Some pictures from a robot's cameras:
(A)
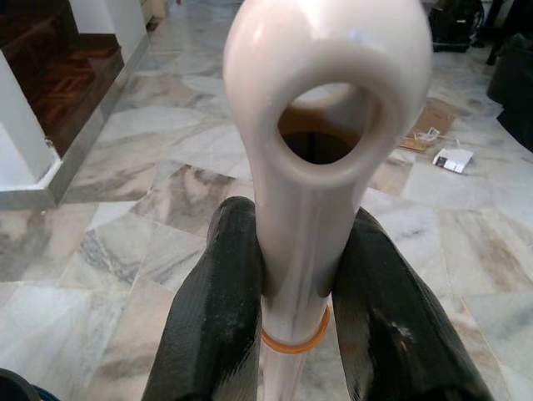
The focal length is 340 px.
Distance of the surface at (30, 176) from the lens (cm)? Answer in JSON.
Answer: {"result_cm": 107.1}
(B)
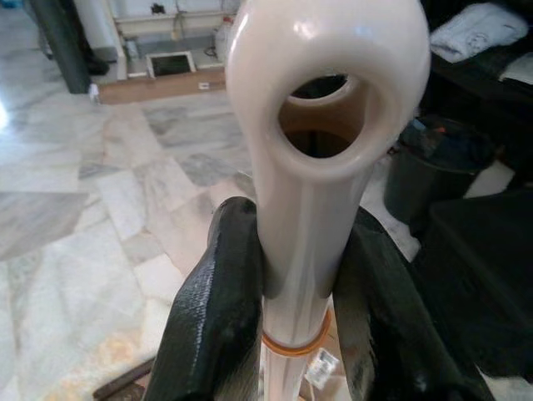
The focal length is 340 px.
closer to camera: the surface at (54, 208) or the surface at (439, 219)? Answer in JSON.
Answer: {"result": "surface at (439, 219)"}
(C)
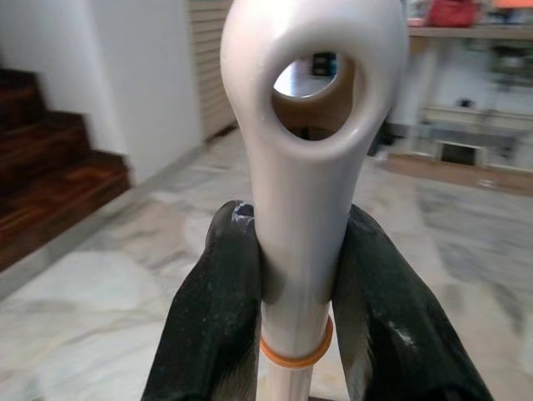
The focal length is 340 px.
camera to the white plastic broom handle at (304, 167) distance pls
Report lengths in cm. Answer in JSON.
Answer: {"result_cm": 6.0}
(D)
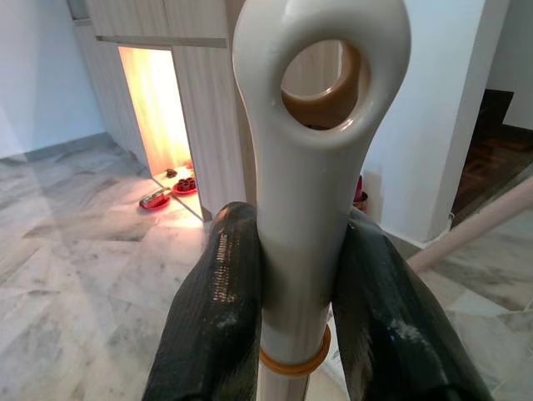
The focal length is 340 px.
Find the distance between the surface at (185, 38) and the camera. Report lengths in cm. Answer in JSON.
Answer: {"result_cm": 105.3}
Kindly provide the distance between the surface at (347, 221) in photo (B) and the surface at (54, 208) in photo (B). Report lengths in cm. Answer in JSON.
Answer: {"result_cm": 129.5}
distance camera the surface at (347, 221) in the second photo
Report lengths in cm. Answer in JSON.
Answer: {"result_cm": 6.9}
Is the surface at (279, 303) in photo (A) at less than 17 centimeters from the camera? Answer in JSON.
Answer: {"result": true}
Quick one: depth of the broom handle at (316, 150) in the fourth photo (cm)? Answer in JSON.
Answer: {"result_cm": 6.1}
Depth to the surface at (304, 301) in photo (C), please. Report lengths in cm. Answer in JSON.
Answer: {"result_cm": 8.5}
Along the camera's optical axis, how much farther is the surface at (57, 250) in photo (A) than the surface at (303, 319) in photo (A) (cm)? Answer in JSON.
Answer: {"result_cm": 92.8}
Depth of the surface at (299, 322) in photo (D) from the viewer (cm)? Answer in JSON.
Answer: {"result_cm": 8.9}
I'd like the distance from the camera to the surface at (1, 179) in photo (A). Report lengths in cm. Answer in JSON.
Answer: {"result_cm": 107.1}
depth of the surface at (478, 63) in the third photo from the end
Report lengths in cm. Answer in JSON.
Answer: {"result_cm": 95.8}
